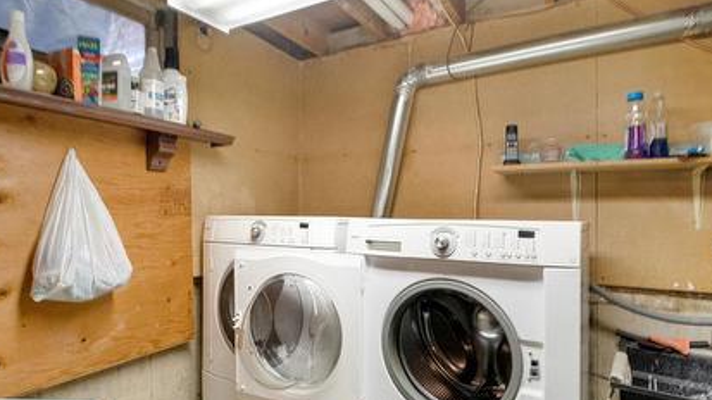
<question>Does the camera see the white trash bag seen at <78, 242> from a shorter distance than the surface at <559, 302>?</question>
<answer>No.</answer>
<question>Quick one: depth of the surface at <154, 278>?</question>
<answer>About 1.71 meters.</answer>
<question>For the log: distance between the surface at <33, 337> and the surface at <485, 383>?</question>
<answer>About 1.30 meters.</answer>
<question>Next, the distance between the white trash bag seen at <78, 242> and the surface at <559, 302>.</question>
<answer>About 1.30 meters.</answer>
<question>Can you tell how far the surface at <33, 337> is from the camera?</question>
<answer>About 1.41 meters.</answer>
<question>How far does the surface at <485, 383> lie from the point of view of this shot?</question>
<answer>About 1.42 meters.</answer>
